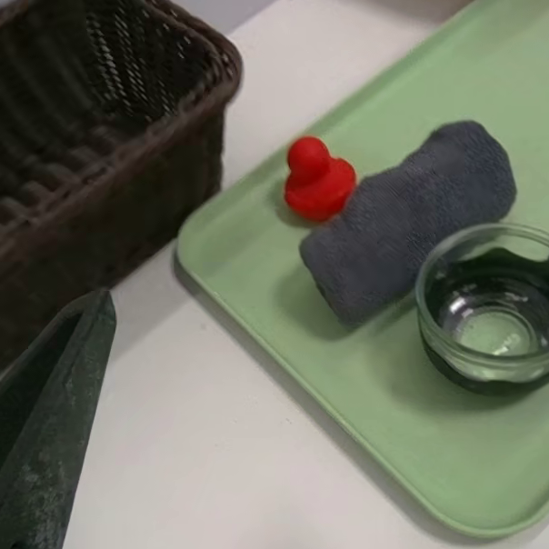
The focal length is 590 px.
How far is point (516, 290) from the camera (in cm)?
29.8
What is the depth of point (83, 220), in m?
0.30
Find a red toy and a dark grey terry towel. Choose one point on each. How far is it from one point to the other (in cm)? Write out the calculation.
Red toy: pixel (320, 183), depth ≈ 35.5 cm
Dark grey terry towel: pixel (445, 192), depth ≈ 29.8 cm
Difference across the image ≈ 6.4 cm
Depth difference = 35.5 - 29.8 = 5.7 cm
Total distance = √(difference across the image² + depth difference²) = √(6.4² + 5.7²) = 8.6 cm
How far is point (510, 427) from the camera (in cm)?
27.7
